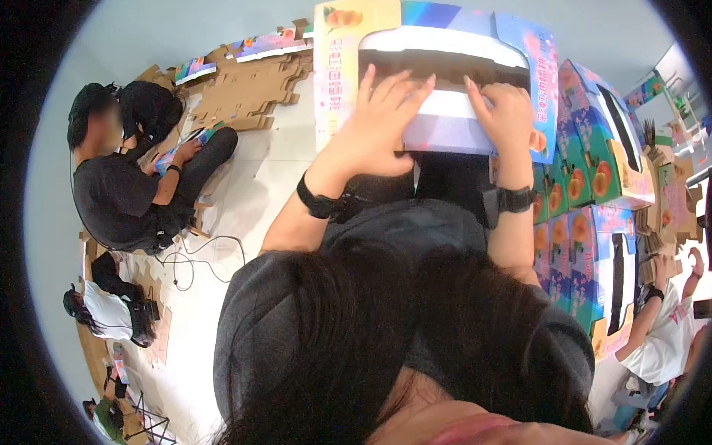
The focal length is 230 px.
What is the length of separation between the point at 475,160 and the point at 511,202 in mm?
190

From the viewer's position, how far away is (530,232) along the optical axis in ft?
0.922

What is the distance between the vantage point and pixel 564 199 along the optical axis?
0.423 metres

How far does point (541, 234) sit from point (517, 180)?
1.481 feet

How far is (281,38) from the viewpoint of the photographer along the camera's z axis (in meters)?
1.005

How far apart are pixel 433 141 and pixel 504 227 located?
16.8cm

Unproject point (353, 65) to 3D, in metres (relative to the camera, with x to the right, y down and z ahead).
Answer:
(-0.008, -0.214, 0.260)

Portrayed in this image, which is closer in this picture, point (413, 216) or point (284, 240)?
point (284, 240)

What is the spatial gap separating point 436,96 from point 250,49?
1.477 m

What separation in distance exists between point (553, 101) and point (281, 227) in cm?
48.3

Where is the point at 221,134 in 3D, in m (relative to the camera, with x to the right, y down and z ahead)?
(-0.661, -0.421, 0.918)

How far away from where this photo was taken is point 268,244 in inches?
13.45

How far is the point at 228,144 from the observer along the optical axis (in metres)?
0.914

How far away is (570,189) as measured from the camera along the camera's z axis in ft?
1.286

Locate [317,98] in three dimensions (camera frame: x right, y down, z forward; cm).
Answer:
(-5.8, -17.7, 29.4)

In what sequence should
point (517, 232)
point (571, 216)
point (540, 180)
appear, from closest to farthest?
point (517, 232)
point (571, 216)
point (540, 180)

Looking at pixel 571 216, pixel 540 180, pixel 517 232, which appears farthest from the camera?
pixel 540 180

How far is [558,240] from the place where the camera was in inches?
17.29

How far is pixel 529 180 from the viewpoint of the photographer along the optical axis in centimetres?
25.3

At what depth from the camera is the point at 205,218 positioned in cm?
100.5

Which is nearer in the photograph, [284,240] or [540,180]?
[284,240]

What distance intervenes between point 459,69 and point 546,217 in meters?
0.512
